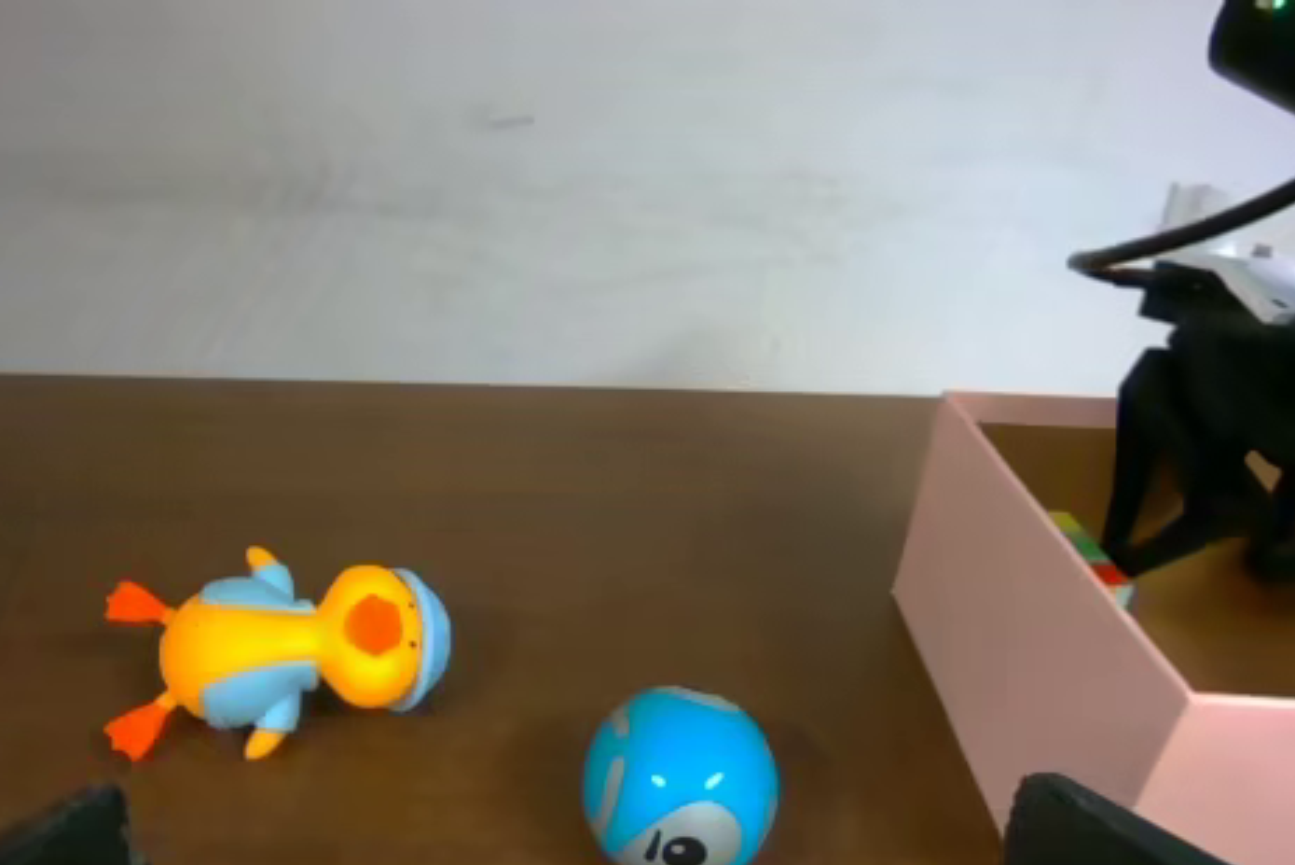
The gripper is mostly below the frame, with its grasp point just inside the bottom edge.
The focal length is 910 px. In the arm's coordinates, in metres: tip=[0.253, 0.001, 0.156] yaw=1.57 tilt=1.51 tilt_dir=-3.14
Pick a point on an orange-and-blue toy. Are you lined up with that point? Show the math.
Orange-and-blue toy: at (253, 642)
Spot straight below the gripper: below the picture
Offset right in the picture ≈ -0.109 m
Offset up in the picture ≈ 0.180 m
Picture right, in the arm's axes = (cos(yaw), sin(yaw)) = (cos(1.57), sin(1.57)) = (0.001, 1.000)
Picture up, in the arm's axes = (-sin(yaw), cos(yaw)) = (-1.000, 0.001)
Move = offset right · picture right + offset up · picture up = -0.109 · (0.001, 1.000) + 0.180 · (-1.000, 0.001) = (-0.180, -0.109) m
Goal = tip + move = (0.253, 0.001) + (-0.180, -0.109) = (0.073, -0.108) m
Distance to move = √((-0.180)² + (-0.109)²) = 0.210 m
Lined up (within 0.02 m)? 0.210 ≥ 0.02, so no
